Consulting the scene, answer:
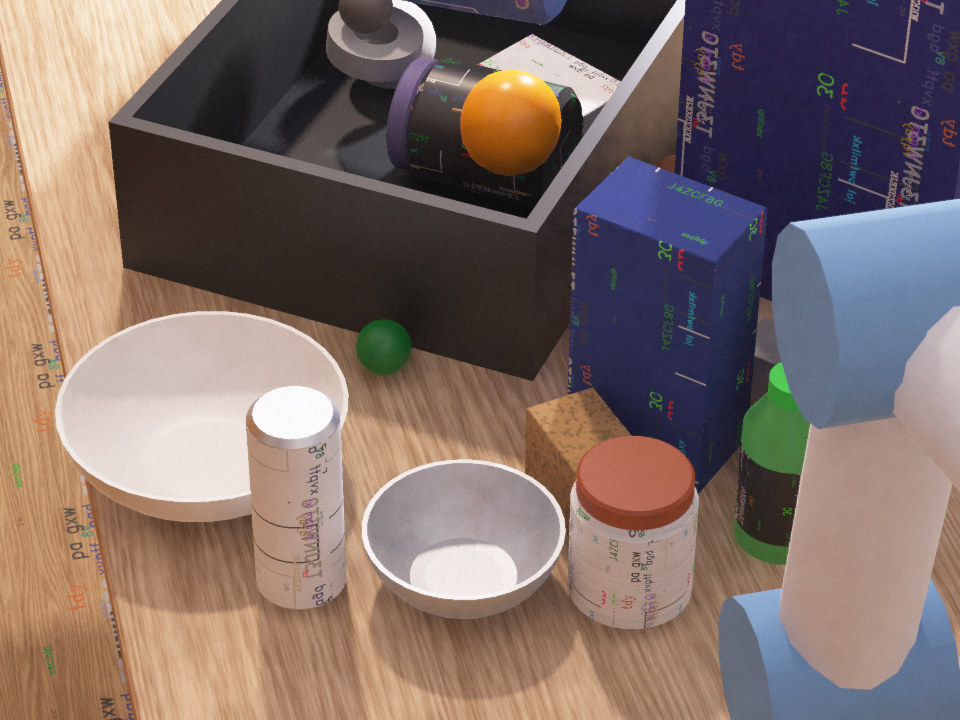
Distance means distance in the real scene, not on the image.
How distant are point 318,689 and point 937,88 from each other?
518 mm

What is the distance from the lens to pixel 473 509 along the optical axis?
1.638 m

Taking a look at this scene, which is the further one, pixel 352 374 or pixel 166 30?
pixel 166 30

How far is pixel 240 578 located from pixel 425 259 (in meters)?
0.249

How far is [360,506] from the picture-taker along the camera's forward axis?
166.4cm

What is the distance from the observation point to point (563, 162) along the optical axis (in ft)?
6.171

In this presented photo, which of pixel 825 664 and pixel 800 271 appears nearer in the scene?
pixel 800 271

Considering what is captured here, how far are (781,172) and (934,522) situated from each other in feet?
1.805

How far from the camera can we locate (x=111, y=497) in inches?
63.70

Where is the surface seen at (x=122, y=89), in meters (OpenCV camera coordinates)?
(-0.264, -0.200, 2.009)

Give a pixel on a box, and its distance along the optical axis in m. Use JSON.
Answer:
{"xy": [667, 308], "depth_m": 1.598}

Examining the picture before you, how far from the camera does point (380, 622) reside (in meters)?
1.588

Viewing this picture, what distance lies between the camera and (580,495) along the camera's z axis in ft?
5.061

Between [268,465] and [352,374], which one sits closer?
[268,465]

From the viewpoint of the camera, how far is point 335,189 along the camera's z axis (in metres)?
1.724

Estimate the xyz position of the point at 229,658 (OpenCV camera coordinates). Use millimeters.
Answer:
(-144, 172, 1565)

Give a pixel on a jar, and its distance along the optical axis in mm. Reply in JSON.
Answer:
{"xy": [632, 532], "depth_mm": 1532}

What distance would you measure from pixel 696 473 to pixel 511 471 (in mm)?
119

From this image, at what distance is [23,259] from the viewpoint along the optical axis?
326.1 cm
